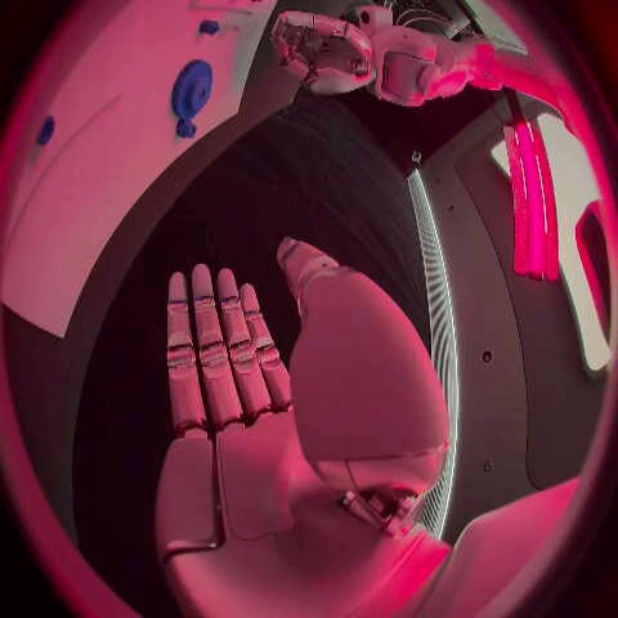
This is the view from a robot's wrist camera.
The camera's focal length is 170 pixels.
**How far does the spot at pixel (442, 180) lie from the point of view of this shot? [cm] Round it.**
154 centimeters

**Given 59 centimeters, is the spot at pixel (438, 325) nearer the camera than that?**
nope

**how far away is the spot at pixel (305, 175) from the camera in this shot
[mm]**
924 millimeters

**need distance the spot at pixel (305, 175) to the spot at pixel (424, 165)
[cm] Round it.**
226 centimeters

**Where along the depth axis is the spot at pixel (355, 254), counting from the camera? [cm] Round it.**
98 centimeters

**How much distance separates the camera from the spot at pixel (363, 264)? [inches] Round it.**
39 inches

